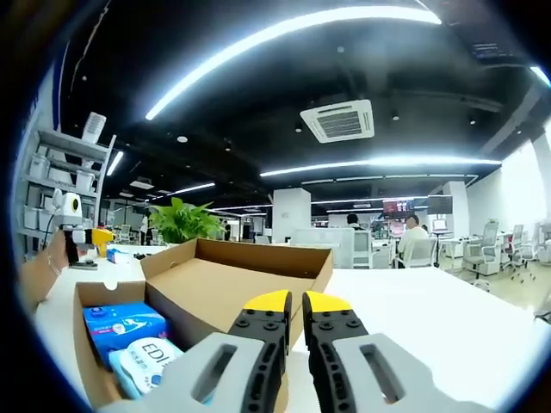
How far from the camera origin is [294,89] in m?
1.961

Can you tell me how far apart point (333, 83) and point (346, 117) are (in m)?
0.517

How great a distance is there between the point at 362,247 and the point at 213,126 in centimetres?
297.7

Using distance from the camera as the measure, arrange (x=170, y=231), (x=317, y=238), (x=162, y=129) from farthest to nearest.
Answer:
(x=162, y=129)
(x=317, y=238)
(x=170, y=231)

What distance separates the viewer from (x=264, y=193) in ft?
16.428

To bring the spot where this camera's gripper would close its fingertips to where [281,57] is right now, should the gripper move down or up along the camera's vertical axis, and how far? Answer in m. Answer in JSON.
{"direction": "up", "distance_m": 1.722}

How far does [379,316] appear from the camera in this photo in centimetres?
32.7

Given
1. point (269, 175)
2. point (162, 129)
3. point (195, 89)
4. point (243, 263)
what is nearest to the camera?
point (243, 263)

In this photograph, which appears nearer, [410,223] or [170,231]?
[170,231]

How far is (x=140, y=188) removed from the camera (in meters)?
4.321

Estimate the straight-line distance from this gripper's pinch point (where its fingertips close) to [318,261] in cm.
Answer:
13.6

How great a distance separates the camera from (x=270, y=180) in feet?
16.188

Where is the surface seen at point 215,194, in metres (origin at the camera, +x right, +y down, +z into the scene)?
(-2.203, -0.437, 5.049)

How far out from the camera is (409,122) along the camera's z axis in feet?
7.381

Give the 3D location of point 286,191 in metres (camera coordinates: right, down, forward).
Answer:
(-0.109, -0.521, 5.190)

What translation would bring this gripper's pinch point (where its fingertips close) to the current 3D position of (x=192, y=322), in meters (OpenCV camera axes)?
(-0.125, 0.075, 0.030)

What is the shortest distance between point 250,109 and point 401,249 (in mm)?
2994

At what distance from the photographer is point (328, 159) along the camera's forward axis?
3802mm

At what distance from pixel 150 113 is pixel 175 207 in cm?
243.7

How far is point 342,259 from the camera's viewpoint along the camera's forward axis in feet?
3.565

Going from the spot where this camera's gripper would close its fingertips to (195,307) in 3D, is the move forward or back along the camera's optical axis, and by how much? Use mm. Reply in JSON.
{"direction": "forward", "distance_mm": 50}

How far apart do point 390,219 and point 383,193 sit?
2.376 meters

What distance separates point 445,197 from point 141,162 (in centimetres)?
682.3

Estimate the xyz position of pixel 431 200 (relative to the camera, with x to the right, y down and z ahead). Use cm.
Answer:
(261.3, -17.7, 260.0)

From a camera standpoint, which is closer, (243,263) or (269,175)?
(243,263)

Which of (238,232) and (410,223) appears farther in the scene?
(238,232)

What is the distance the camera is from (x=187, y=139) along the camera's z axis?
2.925m
